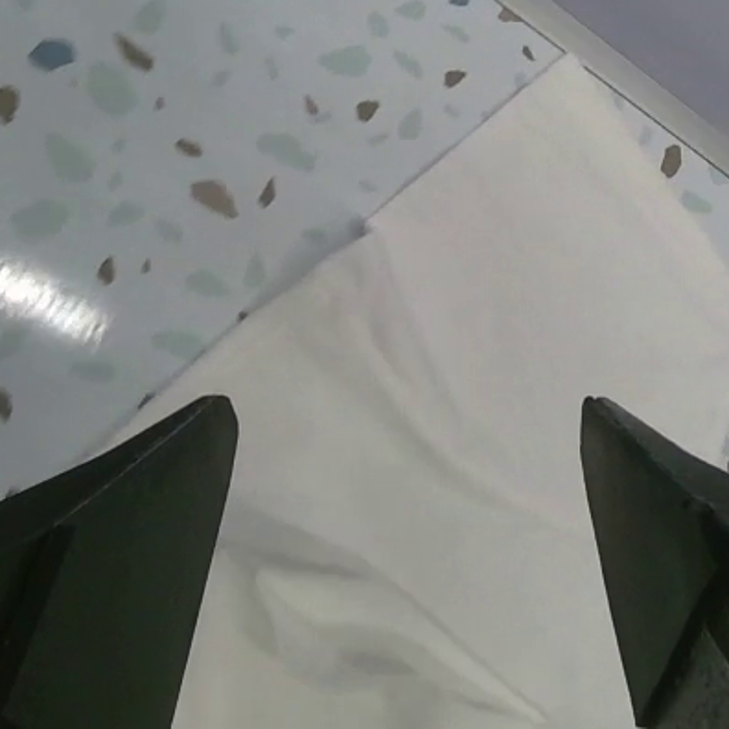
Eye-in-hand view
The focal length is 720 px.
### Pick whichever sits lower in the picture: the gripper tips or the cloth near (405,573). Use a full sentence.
In the picture, the cloth near (405,573) appears lower than the gripper tips.

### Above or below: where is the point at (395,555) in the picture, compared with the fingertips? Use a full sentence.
In the picture, the point at (395,555) is below the fingertips.

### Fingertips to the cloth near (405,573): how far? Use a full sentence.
Measured from the fingertips, the cloth near (405,573) is 187 mm away.

